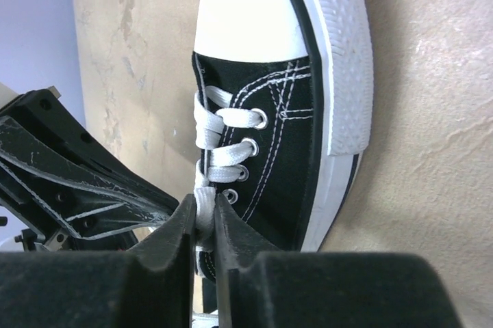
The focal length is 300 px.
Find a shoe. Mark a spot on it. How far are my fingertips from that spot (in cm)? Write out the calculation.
Where the fingertips would meet: at (204, 199), depth ~ 15.0 cm
Shoe: at (282, 56), depth ~ 10.6 cm
Ahead = object depth - fingertip depth = 10.6 - 15.0 = -4.4 cm
Right of the fingertips ~ 2.8 cm
Down from the fingertips ~ -5.5 cm
Straight-line distance = sqrt(ahead**2 + right**2 + down**2) = sqrt((-4.4)**2 + 2.8**2 + (-5.5)**2) = 7.6 cm
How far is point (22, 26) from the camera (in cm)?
54.4
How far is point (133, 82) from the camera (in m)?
0.341
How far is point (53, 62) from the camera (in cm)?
59.7
